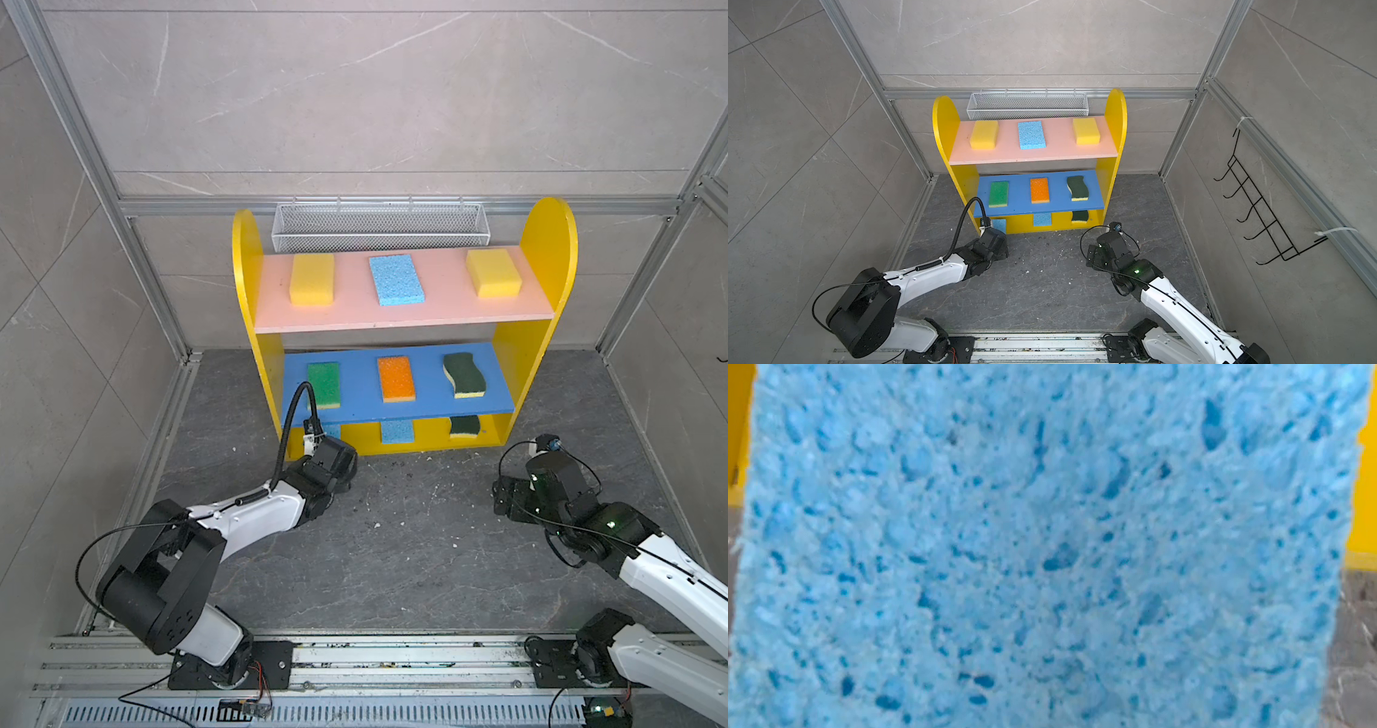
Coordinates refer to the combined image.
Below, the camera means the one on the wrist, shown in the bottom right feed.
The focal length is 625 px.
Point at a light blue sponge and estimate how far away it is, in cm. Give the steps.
Position in the image: (1031, 538)
Edge pixels: (729, 640), (1319, 709)
Size in the image = √((1319 - 729)² + (709 - 640)²) = 594 px
Real size ≈ 7.2 cm
Distance from the camera = focal length × real size / size in the image = 625 × 7.2 / 594 = 7.6 cm
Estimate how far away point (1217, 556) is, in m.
0.07
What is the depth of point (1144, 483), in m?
0.07
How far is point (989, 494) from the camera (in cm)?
7.2
